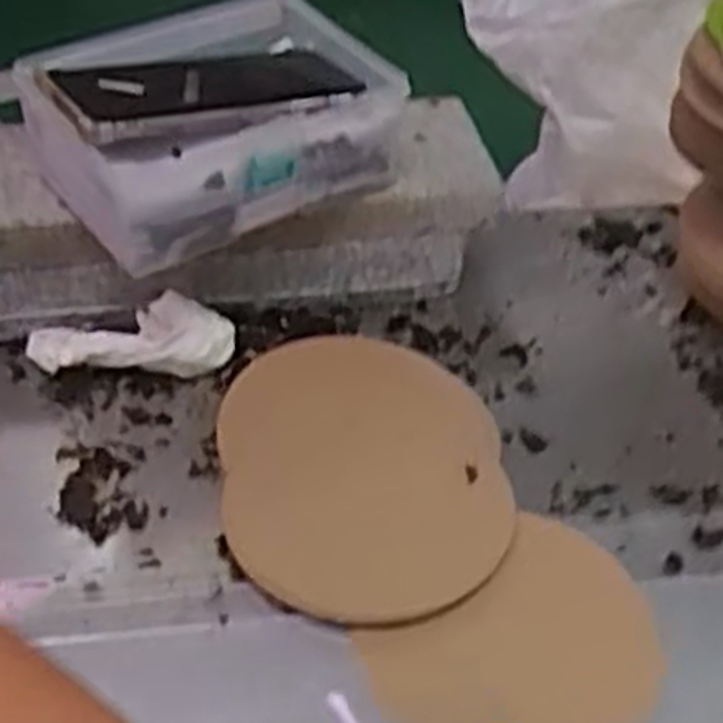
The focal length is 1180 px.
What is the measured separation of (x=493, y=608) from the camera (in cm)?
54.8

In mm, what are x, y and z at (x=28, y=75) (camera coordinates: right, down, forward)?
(-171, -147, 610)

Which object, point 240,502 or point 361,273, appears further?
point 361,273

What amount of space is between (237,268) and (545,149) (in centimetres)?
108.7

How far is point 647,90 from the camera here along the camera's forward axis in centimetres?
136.6

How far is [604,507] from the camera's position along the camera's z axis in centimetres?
61.7

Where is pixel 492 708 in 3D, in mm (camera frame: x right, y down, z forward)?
(59, 157, 525)

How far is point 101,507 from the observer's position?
59.4cm

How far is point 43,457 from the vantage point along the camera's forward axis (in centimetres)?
61.4

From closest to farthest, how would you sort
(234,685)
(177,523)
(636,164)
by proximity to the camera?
(234,685) < (177,523) < (636,164)

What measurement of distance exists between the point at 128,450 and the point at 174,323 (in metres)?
0.08

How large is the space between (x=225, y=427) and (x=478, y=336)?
17.0cm

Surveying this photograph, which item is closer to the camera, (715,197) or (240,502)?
(240,502)

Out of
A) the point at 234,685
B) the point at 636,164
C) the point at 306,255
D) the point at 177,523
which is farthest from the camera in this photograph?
the point at 636,164

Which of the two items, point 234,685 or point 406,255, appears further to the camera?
point 406,255

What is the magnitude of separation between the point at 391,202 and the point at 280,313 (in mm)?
92

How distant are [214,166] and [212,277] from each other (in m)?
0.09

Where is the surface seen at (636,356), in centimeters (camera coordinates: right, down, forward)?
(16.4, -0.3, 70.8)

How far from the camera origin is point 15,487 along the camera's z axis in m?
0.60

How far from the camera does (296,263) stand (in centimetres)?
68.7

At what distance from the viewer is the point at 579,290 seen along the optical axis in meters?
0.75

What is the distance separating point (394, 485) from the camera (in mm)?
600

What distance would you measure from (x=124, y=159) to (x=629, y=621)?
330 mm
